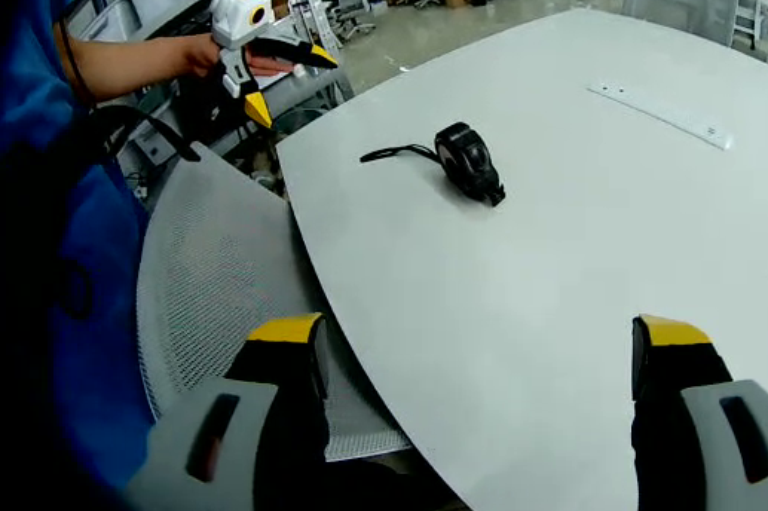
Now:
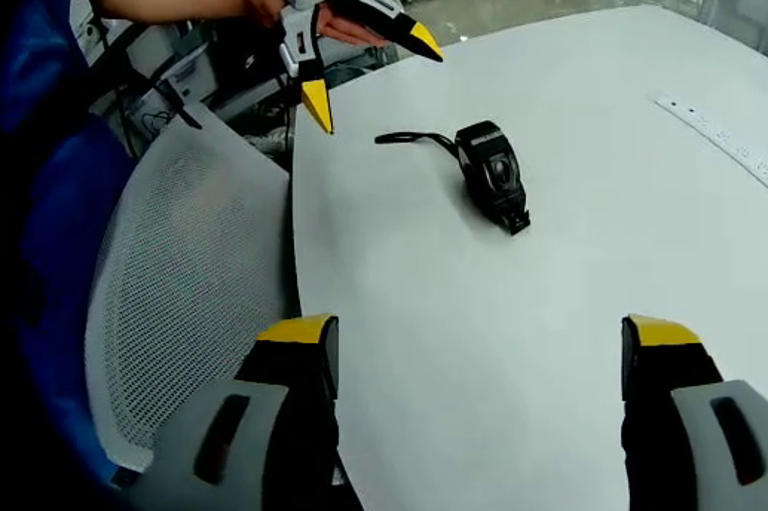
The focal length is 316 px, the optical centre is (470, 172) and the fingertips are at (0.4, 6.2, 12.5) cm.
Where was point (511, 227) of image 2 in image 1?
[492, 201]
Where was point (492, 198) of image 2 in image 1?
[473, 179]
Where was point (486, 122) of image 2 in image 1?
[458, 123]
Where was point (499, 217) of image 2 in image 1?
[481, 194]
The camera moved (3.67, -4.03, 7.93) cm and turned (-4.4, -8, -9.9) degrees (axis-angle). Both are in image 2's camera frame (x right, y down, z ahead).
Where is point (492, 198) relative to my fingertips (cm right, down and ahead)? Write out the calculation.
In image 1: (473, 179)
Lens distortion: small
Corrected for the turn = (473, 179) rotated by (4.4, 8, 9.9) degrees = (518, 159)
Parallax in y = 159 - 198 = -39 px
Pixels from centre = 159 - 172 = -13 px
Depth = (focal length * move down - pixels from centre * move ahead) / parallax = (316 * (-4.03) - (-13) * 7.93) / (-39) = (-1273.48 - (-103.09)) / (-39) = -1170.39 / (-39) = 30.0 cm
Right of the camera = (x - centre x) * depth / focal length = (492 - 470) * 30.0 / 316 = 2.1 cm
Down from the camera = (y - centre y) * depth / focal length = (198 - 172) * 30.0 / 316 = 2.5 cm
From the fingertips = (right, down, depth) - fingertips = (2.1, 2.5, 30.0) - (0.4, 6.2, 12.5) = (1.7, -3.7, 17.5) cm
Between the fingers? no
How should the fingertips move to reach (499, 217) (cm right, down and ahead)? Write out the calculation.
In image 1: (481, 194)
Lens distortion: small
Corrected for the turn = (481, 194) rotated by (4.4, 8, 9.9) degrees = (523, 175)
Parallax in y = 175 - 217 = -42 px
Pixels from centre = 175 - 172 = 3 px
Depth = (focal length * move down - pixels from centre * move ahead) / parallax = (316 * (-4.03) - 3 * 7.93) / (-42) = (-1273.48 - 23.79) / (-42) = -1297.27 / (-42) = 30.9 cm
Right of the camera = (x - centre x) * depth / focal length = (499 - 470) * 30.9 / 316 = 2.8 cm
Down from the camera = (y - centre y) * depth / focal length = (217 - 172) * 30.9 / 316 = 4.4 cm
From the fingertips = (right, down, depth) - fingertips = (2.8, 4.4, 30.9) - (0.4, 6.2, 12.5) = (2.4, -1.8, 18.4) cm
Between the fingers? no
